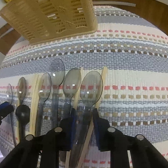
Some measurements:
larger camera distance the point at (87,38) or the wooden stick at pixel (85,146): point at (87,38)
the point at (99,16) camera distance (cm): 22
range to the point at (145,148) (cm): 5
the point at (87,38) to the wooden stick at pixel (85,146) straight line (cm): 21
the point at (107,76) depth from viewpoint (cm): 17
